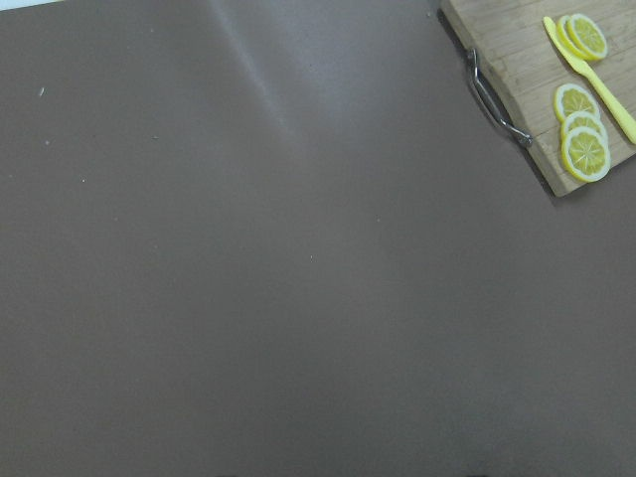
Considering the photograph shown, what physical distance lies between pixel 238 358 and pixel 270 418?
0.162ft

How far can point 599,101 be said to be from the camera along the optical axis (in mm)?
503

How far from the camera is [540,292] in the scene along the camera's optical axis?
1.423 ft

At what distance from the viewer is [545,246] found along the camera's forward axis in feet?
1.476

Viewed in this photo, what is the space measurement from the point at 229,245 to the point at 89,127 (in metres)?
0.139

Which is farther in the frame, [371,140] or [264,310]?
[371,140]

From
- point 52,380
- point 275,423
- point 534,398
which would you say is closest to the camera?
point 52,380

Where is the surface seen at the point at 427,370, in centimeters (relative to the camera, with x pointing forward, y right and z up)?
(38.1, 9.0, -10.6)

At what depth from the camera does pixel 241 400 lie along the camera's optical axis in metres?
0.334

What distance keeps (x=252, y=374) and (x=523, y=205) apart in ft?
1.003

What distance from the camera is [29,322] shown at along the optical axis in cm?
30.9

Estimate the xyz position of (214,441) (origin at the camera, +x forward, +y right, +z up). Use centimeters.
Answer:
(32.2, -7.3, -14.0)

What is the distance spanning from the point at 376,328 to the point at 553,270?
19.6 centimetres

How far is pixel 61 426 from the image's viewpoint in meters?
0.298

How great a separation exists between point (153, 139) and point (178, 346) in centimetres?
16.2

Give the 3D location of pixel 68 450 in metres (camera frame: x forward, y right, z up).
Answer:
(0.296, -0.161, -0.135)

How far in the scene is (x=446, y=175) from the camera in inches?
17.25

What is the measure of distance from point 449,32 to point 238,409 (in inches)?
16.72

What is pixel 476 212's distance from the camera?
17.21 inches

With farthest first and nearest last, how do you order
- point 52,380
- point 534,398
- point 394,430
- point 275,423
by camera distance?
point 534,398
point 394,430
point 275,423
point 52,380

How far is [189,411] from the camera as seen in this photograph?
32.3 cm

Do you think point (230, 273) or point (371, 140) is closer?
point (230, 273)

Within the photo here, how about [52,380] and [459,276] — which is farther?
[459,276]
